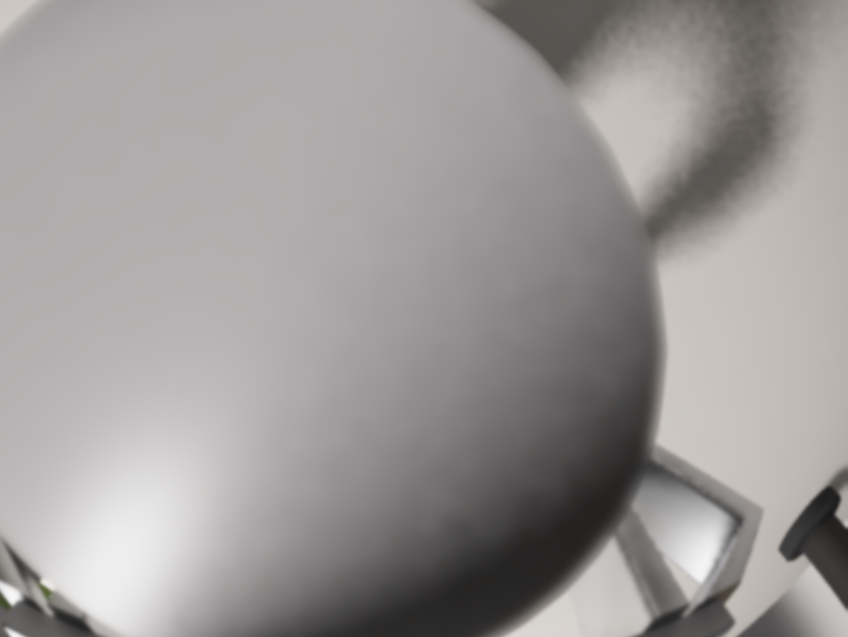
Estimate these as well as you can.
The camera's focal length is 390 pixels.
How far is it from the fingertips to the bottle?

4.2 in

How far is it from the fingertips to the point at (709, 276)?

5.8 in

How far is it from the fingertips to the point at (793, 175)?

8.9 in

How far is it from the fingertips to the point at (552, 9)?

5.7 in

